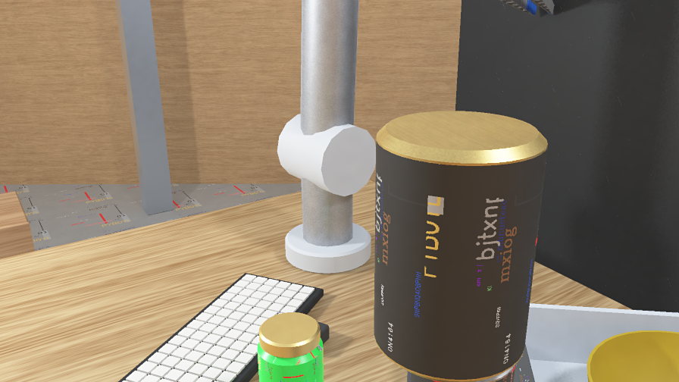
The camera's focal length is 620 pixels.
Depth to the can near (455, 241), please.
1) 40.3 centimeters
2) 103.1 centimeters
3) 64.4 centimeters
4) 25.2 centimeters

4

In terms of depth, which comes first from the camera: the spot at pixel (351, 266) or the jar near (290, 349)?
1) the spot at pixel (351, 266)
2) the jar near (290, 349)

2

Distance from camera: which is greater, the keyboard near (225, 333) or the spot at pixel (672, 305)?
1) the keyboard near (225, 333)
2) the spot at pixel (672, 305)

2

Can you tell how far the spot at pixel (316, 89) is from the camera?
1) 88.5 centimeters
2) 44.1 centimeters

1

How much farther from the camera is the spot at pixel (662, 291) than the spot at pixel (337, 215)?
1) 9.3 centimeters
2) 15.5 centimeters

2

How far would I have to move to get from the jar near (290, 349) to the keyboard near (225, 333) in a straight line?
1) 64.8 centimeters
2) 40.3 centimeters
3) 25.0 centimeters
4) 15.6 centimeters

3

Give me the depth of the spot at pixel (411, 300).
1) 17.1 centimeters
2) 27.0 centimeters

2

